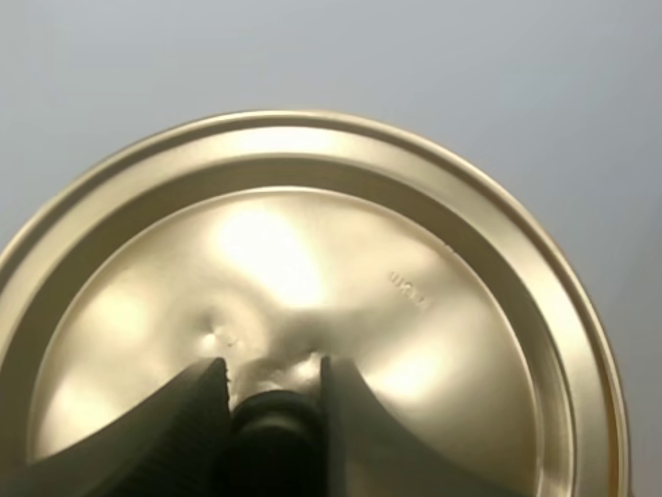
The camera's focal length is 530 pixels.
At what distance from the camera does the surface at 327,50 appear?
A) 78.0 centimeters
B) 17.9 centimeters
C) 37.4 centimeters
C) 37.4 centimeters
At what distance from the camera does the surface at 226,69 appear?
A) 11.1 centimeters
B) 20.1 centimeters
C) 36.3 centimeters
C) 36.3 centimeters
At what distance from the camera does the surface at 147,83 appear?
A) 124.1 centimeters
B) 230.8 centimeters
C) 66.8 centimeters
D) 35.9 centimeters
D) 35.9 centimeters
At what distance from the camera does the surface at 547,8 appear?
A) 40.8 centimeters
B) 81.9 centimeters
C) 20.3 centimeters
A) 40.8 centimeters
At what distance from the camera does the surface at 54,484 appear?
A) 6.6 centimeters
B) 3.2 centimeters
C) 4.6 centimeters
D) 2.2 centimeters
A) 6.6 centimeters
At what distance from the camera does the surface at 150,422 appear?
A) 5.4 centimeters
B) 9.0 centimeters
B) 9.0 centimeters
